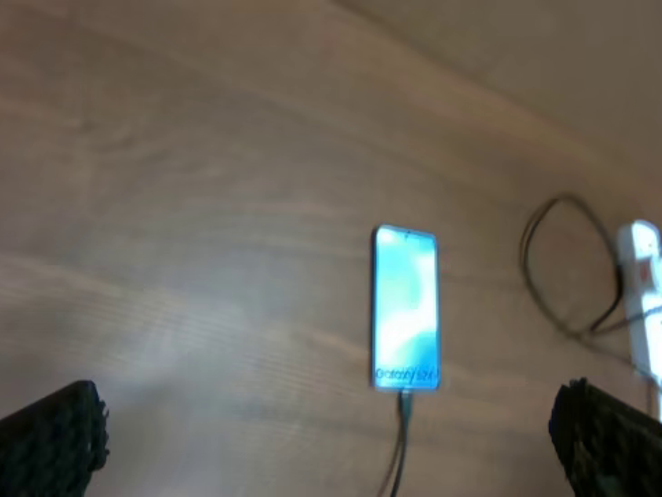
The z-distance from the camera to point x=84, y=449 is 90mm.
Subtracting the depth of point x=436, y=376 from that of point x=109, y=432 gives -125mm.
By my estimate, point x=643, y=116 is 612mm from the camera.
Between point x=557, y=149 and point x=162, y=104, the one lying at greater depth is point x=557, y=149.
